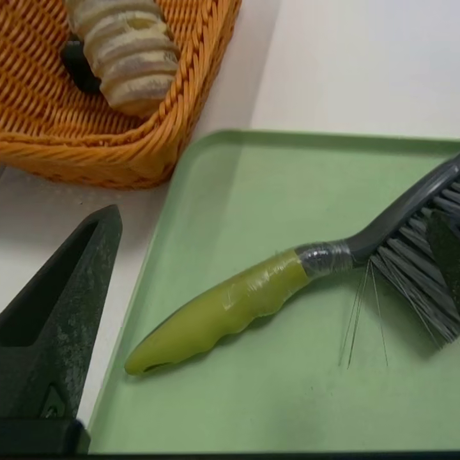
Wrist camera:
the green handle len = 116 millimeters
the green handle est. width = 27 millimeters
